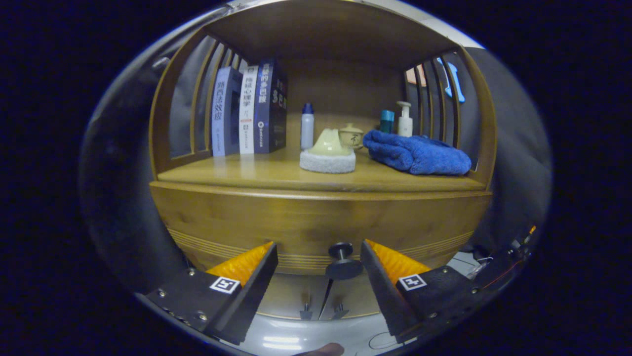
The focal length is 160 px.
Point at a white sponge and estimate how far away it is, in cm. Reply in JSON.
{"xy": [328, 160], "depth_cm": 18.9}
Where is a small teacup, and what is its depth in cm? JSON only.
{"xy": [351, 136], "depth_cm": 37.2}
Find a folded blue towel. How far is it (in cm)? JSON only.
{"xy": [417, 153], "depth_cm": 19.1}
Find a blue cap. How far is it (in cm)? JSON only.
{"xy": [307, 108], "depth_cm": 35.6}
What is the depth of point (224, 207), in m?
0.147
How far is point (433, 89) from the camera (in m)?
0.278
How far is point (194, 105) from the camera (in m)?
0.195
